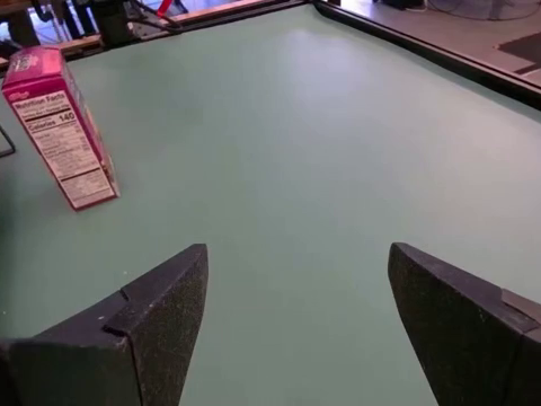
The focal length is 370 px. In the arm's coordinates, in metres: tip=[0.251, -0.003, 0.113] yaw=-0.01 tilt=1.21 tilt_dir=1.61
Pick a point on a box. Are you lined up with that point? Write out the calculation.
Box: at (43, 96)
Going straight down, the gripper lands: below the image
Gap right in the image ≈ -0.187 m
Gap up in the image ≈ 0.190 m
Image right, in the arm's axes = (cos(yaw), sin(yaw)) = (cos(-0.01), sin(-0.01)) = (1.000, -0.010)
Image up, in the arm's axes = (-sin(yaw), cos(yaw)) = (0.010, 1.000)
Move = gap right × image right + gap up × image up = -0.187 × (1.000, -0.010) + 0.190 × (0.010, 1.000) = (-0.185, 0.192) m
New position = tip + move = (0.251, -0.003) + (-0.185, 0.192) = (0.066, 0.189) m
Length of the move = √((-0.185)² + 0.192²) = 0.267 m
Lined up (within 0.02 m)? 0.267 ≥ 0.02, so no
